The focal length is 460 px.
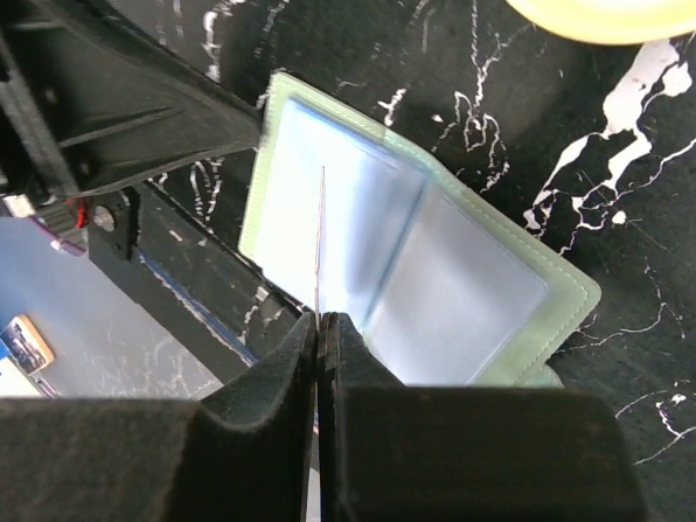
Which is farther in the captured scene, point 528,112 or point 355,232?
point 355,232

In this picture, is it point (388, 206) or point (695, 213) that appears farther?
point (388, 206)

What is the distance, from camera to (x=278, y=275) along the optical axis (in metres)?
0.247

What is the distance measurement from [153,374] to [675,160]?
0.431 m

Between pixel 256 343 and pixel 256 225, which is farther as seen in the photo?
pixel 256 343

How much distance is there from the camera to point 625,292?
0.531 ft

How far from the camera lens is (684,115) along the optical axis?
132mm

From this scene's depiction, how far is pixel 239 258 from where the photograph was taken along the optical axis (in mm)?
280

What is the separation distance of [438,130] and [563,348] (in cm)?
10.0

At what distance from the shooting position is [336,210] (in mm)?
207

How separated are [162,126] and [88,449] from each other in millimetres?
181

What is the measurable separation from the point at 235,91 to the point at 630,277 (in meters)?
0.188

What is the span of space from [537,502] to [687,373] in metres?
0.173

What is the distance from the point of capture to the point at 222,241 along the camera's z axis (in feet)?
0.916

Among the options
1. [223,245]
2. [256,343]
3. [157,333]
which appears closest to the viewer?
[223,245]

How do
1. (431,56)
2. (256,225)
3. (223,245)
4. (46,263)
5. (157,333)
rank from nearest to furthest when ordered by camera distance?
1. (431,56)
2. (256,225)
3. (223,245)
4. (157,333)
5. (46,263)

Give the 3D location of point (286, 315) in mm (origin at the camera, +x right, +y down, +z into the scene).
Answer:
(-38, 34, 281)

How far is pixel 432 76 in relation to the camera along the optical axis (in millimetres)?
168

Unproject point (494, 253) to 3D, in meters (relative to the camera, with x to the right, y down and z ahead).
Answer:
(0.053, -0.002, 0.165)

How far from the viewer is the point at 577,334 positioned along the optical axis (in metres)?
0.179

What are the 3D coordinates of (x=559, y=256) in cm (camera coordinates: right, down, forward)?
(7.7, -0.2, 16.7)

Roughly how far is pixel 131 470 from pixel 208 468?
13 millimetres

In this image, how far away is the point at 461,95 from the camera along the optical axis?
16.5 cm
